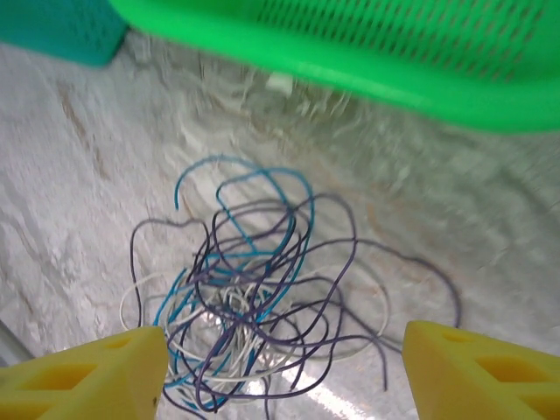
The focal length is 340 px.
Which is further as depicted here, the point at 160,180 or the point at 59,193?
the point at 59,193

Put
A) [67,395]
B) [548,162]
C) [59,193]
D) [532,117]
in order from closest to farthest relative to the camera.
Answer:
[67,395], [532,117], [548,162], [59,193]

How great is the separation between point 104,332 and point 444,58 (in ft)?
0.998

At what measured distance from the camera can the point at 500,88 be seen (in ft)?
0.333

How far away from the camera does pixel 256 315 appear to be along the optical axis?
0.713ft

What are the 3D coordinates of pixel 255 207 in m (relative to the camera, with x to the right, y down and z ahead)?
(-0.018, -0.002, 0.231)

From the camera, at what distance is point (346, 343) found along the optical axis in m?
0.200

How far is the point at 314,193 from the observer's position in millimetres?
218

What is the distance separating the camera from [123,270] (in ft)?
0.871

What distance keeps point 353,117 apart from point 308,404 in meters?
0.178

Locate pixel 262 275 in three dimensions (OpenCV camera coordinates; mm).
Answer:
(-12, 42, 223)

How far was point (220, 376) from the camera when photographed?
221 millimetres

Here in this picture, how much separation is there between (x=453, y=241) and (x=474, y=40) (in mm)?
113

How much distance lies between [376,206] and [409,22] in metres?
0.113

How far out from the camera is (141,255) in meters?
0.261

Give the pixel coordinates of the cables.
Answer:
(254, 297)

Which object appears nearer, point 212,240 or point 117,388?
point 117,388

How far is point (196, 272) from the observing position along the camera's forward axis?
23.6 cm
